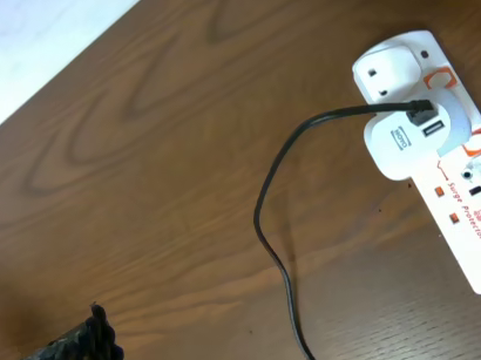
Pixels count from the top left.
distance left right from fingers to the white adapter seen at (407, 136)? Just about 7.9 cm right.
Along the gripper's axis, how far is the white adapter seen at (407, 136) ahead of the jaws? Close to 18.7 cm.
